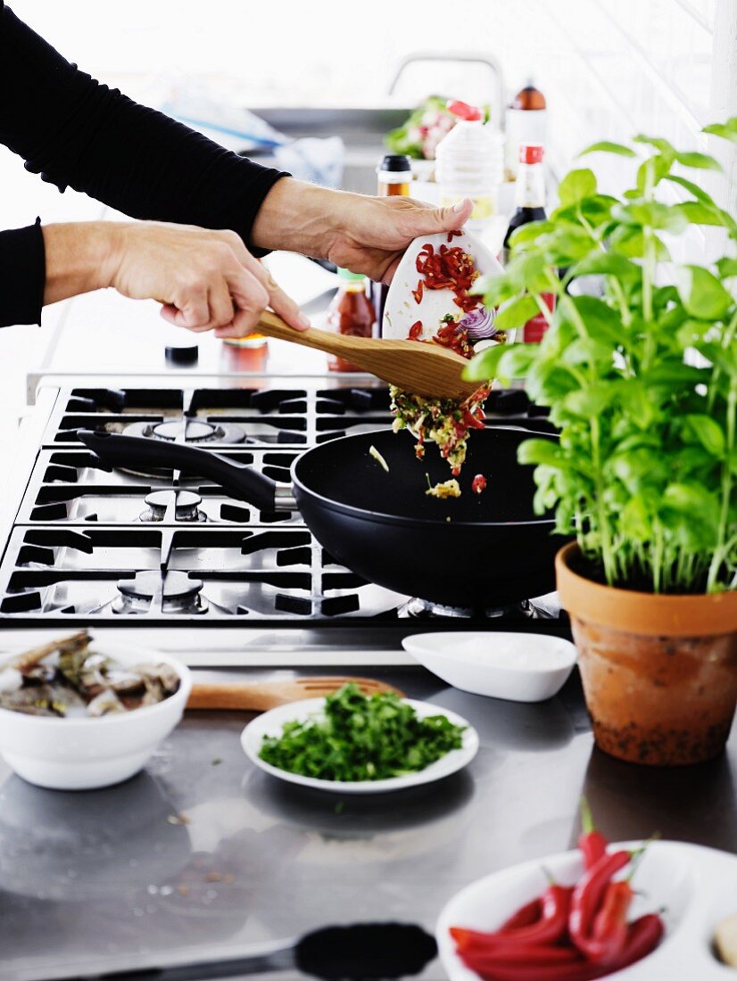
the white plate located at (356, 787) vs the glass bottle located at (526, 216) bigger = glass bottle
the hot sauce bottle located at (390, 186) len (metres) = 0.2
estimated depth of the glass bottle located at (526, 216) (metres) = 2.5
